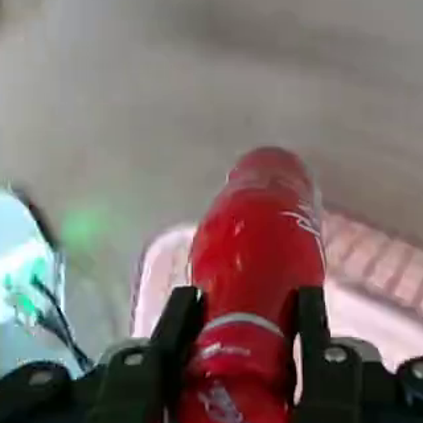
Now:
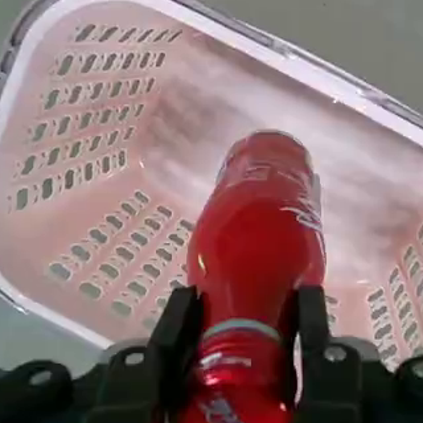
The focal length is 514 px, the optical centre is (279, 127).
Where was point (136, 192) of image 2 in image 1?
hidden
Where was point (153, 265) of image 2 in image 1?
hidden
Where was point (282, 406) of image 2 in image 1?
moved
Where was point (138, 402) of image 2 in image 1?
on the gripper
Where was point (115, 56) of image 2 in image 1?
hidden
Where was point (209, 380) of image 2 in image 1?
moved
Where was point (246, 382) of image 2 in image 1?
moved
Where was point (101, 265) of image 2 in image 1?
hidden
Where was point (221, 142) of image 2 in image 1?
hidden
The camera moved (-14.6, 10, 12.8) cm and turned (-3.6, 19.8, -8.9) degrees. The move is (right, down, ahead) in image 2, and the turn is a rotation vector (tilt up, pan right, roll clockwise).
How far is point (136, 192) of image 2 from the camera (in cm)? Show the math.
Same point in image 1: hidden, so can't triangulate
Depth by eye ≈ 42.5 cm
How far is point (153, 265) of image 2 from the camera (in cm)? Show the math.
Same point in image 1: hidden, so can't triangulate
Depth by eye ≈ 36.7 cm
